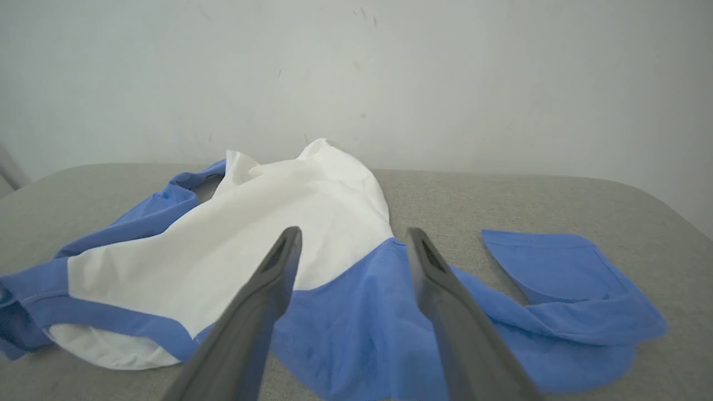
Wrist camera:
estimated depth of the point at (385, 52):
46.1 centimetres
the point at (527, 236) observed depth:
27.2 centimetres
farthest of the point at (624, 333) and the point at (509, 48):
the point at (509, 48)
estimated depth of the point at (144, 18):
49.4 centimetres
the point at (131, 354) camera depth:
18.2 centimetres
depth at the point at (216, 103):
57.3 centimetres
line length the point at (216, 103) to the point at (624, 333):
68.0 centimetres
